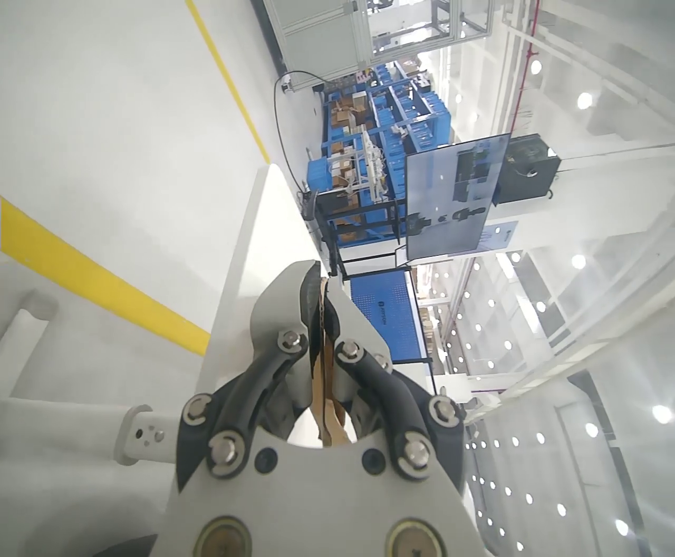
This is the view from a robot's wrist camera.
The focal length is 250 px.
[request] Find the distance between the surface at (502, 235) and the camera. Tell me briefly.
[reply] About 11.3 feet.
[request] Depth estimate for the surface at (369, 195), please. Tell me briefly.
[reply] About 9.9 feet from the camera.
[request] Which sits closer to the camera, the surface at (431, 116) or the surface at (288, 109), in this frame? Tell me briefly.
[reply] Should be the surface at (288, 109).
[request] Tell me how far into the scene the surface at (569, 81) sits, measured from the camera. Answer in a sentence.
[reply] I'd estimate 9.8 feet.
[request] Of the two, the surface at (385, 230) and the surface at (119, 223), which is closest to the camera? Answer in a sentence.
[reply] The surface at (119, 223) is closer.
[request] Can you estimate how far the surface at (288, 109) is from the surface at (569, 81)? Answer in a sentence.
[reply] That's roughly 12.5 feet.
